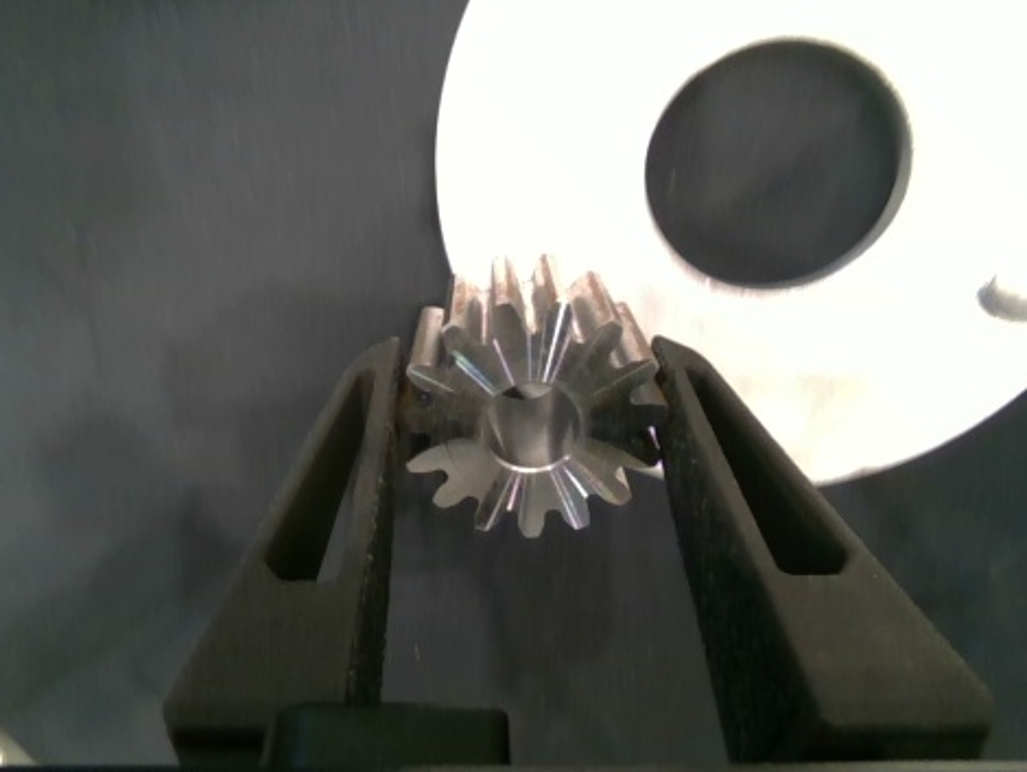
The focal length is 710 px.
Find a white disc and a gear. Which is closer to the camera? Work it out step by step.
White disc: pixel (868, 359), depth ≈ 14.7 cm
Gear: pixel (532, 364), depth ≈ 10.7 cm
Comparison: 10.7 < 14.7
Closer to the camera: gear
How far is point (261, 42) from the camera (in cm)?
15.8
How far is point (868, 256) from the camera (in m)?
0.14
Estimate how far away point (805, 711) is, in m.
0.06
